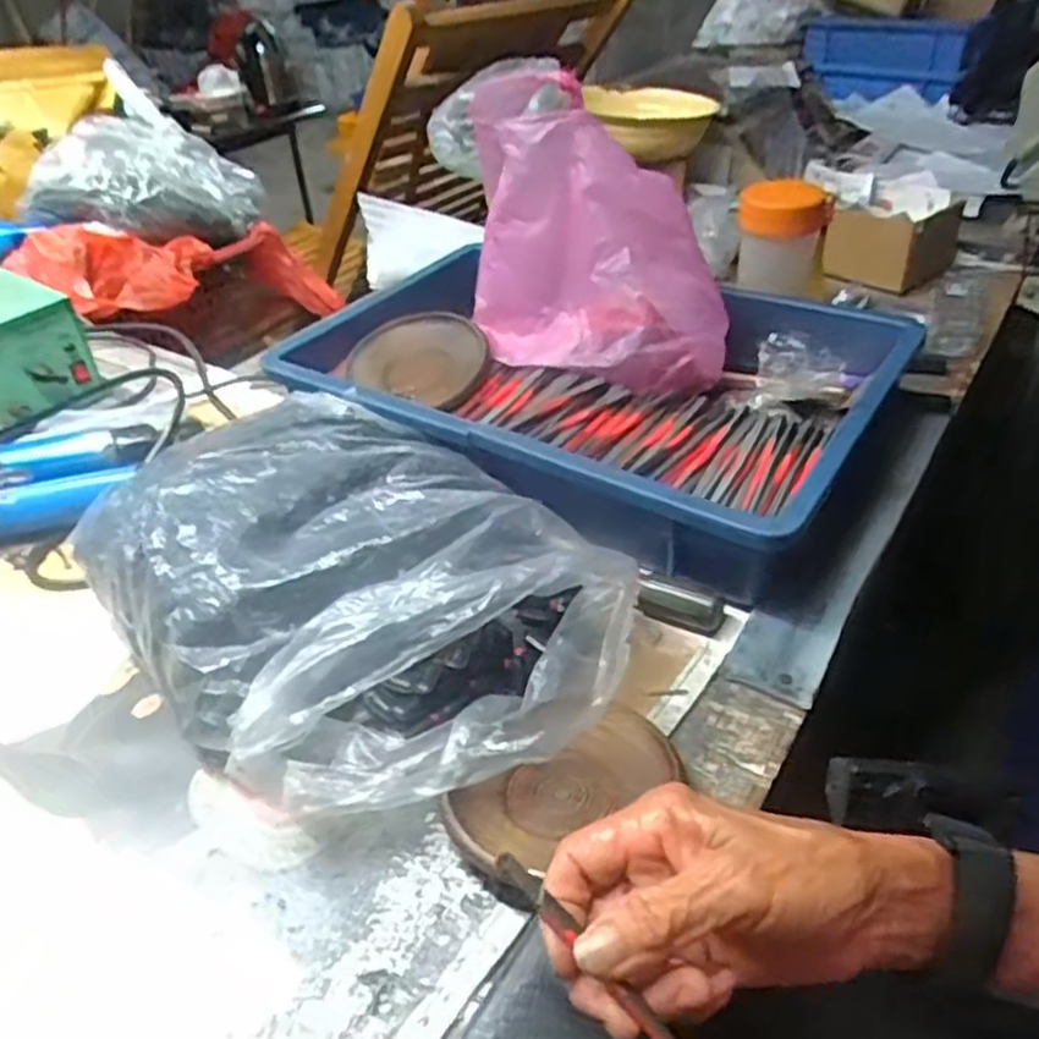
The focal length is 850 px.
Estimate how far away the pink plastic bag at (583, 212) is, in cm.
62.0
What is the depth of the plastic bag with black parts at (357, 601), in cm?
50.1
